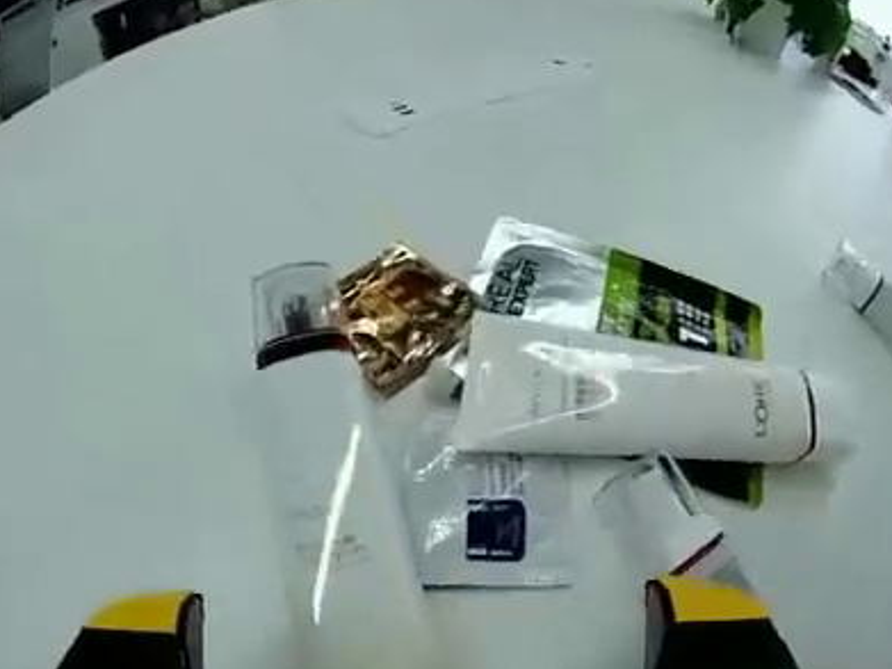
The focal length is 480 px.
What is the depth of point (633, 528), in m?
0.15
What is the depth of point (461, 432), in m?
0.18
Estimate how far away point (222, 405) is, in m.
0.20
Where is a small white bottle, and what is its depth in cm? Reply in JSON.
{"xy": [359, 615], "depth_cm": 12.1}
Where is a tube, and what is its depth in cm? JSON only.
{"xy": [546, 391], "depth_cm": 18.0}
